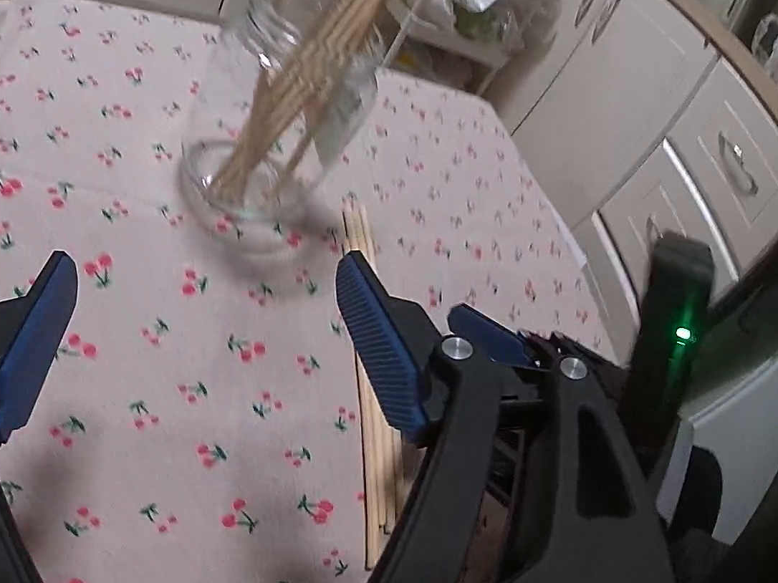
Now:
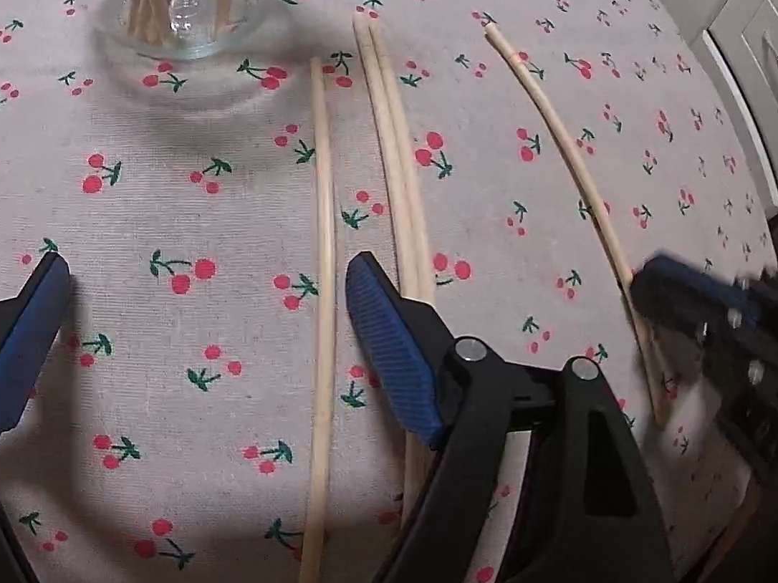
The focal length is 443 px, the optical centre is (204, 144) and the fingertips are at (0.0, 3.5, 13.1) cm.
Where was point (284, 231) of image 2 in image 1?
[302, 334]
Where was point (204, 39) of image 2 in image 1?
[253, 205]
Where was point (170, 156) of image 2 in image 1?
[237, 279]
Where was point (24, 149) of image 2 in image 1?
[137, 256]
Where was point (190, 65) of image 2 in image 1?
[245, 221]
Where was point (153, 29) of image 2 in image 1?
[228, 193]
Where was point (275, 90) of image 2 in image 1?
[295, 247]
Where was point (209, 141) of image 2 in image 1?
[260, 274]
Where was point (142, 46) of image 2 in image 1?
[215, 200]
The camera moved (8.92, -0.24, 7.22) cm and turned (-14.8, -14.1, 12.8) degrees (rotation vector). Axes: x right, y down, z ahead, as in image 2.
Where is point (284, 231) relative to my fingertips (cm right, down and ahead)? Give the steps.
Match in image 1: (302, 334)
Lens distortion: too large to triangulate
Depth by eye ≈ 12.7 cm
Right of the camera ≈ 2.4 cm
Down from the camera ≈ 2.6 cm
Offset = (right, down, depth) - fingertips = (2.4, 2.6, 12.7) - (0.0, 3.5, 13.1) = (2.4, -0.9, -0.4) cm
Between the fingers? maybe
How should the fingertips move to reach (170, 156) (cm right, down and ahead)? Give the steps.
Match in image 1: (237, 279)
Lens distortion: small
Corrected for the turn = (237, 279) rotated by (14.8, 14.1, -12.8) degrees = (364, 142)
Disparity in x = 364 - 170 = 194 px
Pixels from centre = 364 - 204 = 160 px
Depth = (focal length × move right - pixels from centre × move ahead) / disparity = (443 × 8.92 - 160 × 7.22) / 194 = (3951.56 - 1155.2) / 194 = 2796.36 / 194 = 14.4 cm
Right of the camera = (x - centre x) × depth / focal length = (170 - 204) × 14.4 / 443 = -1.1 cm
Down from the camera = (y - centre y) × depth / focal length = (156 - 144) × 14.4 / 443 = 0.4 cm
Offset = (right, down, depth) - fingertips = (-1.1, 0.4, 14.4) - (0.0, 3.5, 13.1) = (-1.1, -3.1, 1.3) cm
Between the fingers? no
